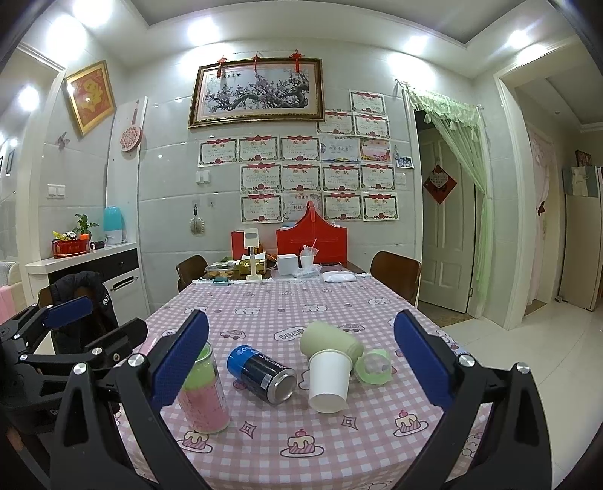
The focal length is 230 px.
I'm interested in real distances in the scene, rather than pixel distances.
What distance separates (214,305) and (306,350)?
43.9 cm

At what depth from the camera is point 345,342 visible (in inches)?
15.16

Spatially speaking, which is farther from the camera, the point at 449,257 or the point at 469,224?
the point at 449,257

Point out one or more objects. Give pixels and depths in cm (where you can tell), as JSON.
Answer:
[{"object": "pale green cup", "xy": [330, 339], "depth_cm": 39.7}, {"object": "blue can", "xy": [262, 373], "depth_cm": 31.0}, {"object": "white paper cup", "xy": [329, 380], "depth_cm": 29.8}, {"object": "green lid", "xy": [373, 366], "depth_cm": 35.8}, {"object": "pink checked tablecloth", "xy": [339, 449]}]

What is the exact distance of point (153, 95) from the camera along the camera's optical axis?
52.01 inches

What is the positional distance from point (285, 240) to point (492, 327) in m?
2.13

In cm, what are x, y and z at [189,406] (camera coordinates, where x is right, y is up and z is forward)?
(-13.9, -20.3, 21.9)

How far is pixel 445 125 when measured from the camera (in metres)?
1.50

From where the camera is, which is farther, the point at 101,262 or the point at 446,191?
the point at 446,191

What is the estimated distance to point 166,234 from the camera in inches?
58.41

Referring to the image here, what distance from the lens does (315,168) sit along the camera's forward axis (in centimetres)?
151.3

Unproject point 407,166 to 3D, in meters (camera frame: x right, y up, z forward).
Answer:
(0.811, 0.599, 1.557)

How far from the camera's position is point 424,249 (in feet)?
7.92

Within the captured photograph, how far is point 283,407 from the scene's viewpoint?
0.987ft

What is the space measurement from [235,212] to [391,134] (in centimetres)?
128.1

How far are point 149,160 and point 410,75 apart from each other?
2.27 meters

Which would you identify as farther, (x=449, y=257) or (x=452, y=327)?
(x=449, y=257)

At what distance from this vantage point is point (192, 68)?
1319 millimetres
